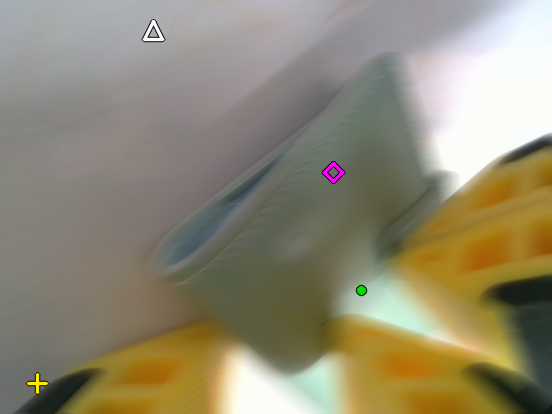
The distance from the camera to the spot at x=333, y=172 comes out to 8.1 cm.
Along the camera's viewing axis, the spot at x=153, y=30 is 6.2 cm out.
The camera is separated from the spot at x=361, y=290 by 9.8 cm.
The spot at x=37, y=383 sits 6.8 cm from the camera.
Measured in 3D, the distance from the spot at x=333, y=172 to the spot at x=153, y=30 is 4.7 cm.
